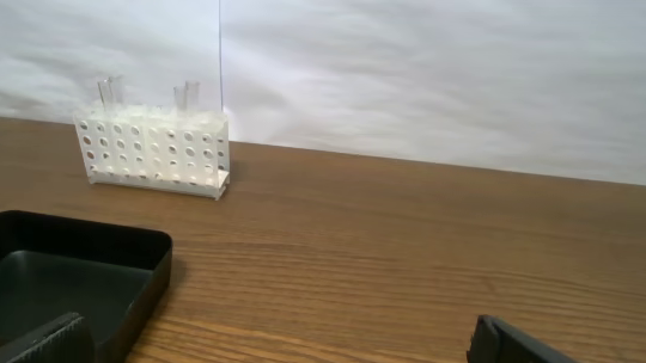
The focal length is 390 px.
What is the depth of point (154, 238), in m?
0.349
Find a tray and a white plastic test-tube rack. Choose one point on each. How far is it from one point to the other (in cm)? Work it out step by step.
Tray: pixel (34, 266), depth ≈ 36.8 cm
White plastic test-tube rack: pixel (156, 148), depth ≈ 47.4 cm
Offset across the image ≈ 15.5 cm
Depth offset = 47.4 - 36.8 = 10.6 cm
Straight-line distance = sqrt(offset across the image^2 + depth offset^2) = sqrt(15.5^2 + 10.6^2) = 18.8 cm
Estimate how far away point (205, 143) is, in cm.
45.8
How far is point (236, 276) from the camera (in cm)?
37.7
